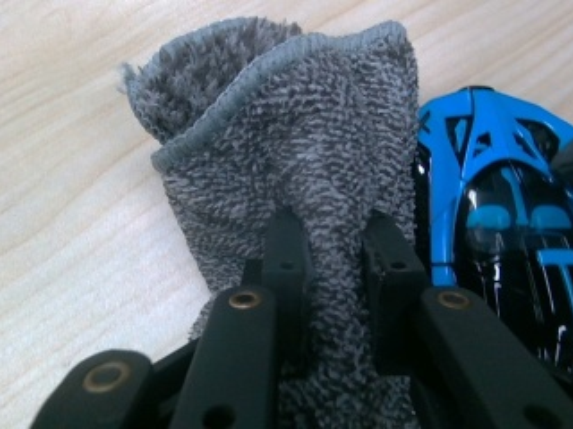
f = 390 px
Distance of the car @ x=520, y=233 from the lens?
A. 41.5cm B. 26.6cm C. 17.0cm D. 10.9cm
D
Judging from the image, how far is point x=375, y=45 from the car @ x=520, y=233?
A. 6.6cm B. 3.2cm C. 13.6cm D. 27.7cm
A
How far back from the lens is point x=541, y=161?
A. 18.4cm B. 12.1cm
B
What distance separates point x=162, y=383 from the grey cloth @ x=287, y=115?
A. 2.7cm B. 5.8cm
B
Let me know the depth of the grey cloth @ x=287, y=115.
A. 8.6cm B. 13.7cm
A
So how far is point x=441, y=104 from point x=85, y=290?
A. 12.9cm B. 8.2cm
A
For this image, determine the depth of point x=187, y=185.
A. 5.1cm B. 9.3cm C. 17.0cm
B
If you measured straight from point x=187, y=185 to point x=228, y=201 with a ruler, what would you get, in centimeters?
1.1cm.
